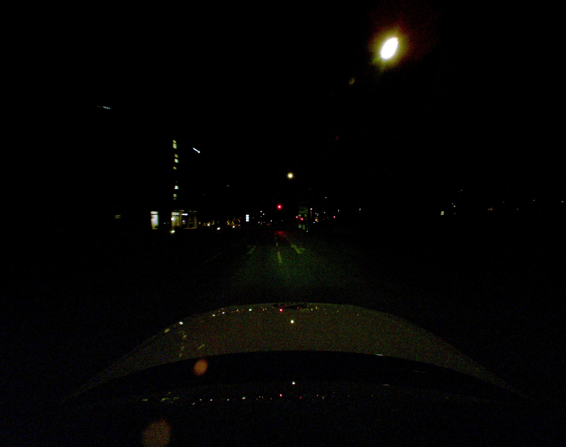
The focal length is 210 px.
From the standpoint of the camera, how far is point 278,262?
8053 mm

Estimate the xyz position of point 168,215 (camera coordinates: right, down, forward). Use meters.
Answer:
(-24.06, -1.41, 43.16)

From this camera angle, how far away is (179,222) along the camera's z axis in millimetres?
46443

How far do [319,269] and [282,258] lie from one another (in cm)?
235

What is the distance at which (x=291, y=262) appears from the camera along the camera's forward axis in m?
8.04

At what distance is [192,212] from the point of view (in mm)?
52202

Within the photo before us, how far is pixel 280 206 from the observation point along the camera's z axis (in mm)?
57970

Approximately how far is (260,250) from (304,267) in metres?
4.84

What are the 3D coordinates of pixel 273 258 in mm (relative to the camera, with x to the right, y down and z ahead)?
(-575, 1522, 9042)

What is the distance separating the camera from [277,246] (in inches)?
526

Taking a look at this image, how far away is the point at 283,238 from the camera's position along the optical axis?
67.6 feet

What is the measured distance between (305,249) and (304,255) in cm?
220

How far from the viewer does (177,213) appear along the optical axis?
46646mm

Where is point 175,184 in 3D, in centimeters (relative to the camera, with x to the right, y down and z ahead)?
(-899, -300, 1705)

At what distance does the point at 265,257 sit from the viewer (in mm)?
9459
